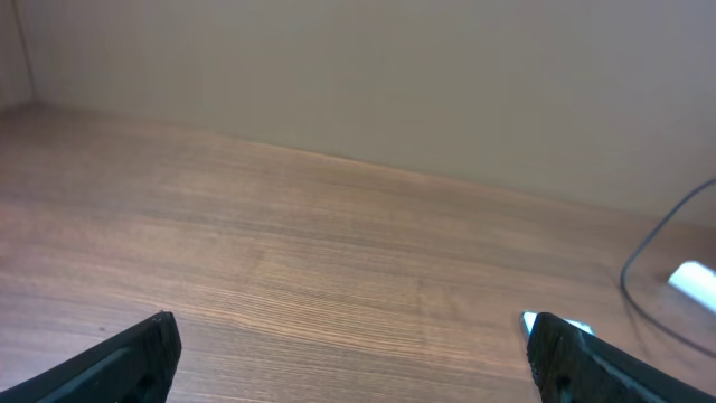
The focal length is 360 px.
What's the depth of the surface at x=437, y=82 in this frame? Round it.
Estimated at 57 cm.
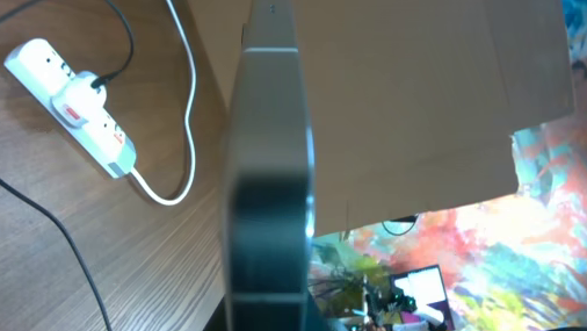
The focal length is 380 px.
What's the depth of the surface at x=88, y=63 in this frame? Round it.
Estimated at 54 cm.
